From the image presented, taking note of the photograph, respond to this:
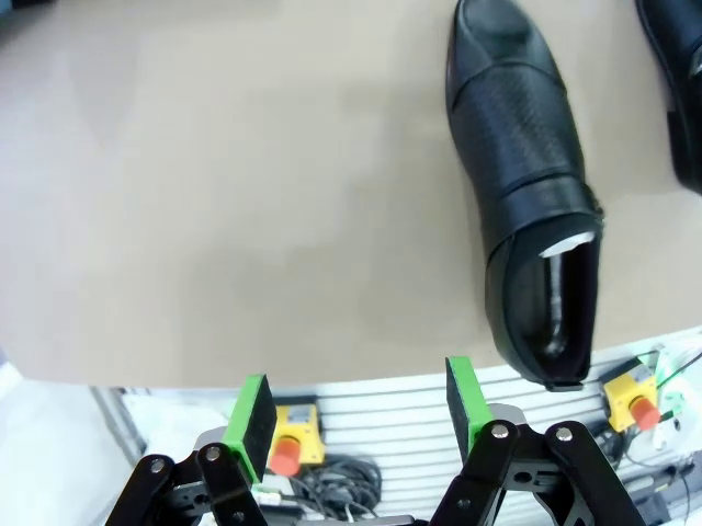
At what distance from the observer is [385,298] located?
1.028 feet

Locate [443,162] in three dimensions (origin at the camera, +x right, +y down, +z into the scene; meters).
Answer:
(0.065, -0.077, 0.275)

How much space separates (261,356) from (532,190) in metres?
0.255

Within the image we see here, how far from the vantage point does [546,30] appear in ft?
0.767

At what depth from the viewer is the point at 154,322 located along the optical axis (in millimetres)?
332

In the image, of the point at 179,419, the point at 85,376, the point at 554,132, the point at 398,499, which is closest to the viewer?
the point at 554,132

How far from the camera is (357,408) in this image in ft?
1.718

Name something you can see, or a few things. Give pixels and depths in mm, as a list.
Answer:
- shoe (521,164): 207 mm

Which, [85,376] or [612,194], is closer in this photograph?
[612,194]

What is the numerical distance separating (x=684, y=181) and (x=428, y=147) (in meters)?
0.235

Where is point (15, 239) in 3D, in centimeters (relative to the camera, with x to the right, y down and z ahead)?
(-35.7, -3.3, 31.0)

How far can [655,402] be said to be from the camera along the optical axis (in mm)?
435

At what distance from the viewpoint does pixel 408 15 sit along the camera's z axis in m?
0.239

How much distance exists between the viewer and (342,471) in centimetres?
54.3

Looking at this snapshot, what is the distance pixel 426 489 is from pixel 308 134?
1.908ft

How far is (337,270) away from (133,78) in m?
0.230

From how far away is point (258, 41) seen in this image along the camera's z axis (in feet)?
0.818

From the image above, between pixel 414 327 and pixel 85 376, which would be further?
pixel 85 376
